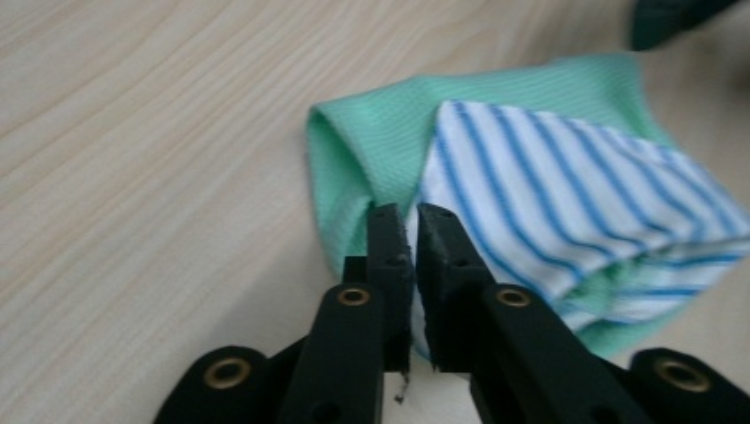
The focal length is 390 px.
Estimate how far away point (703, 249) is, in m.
0.14
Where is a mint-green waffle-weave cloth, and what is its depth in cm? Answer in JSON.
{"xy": [368, 128], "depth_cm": 15.2}
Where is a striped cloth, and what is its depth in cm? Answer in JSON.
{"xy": [605, 225], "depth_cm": 14.6}
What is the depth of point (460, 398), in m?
0.14
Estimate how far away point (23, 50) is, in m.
0.17
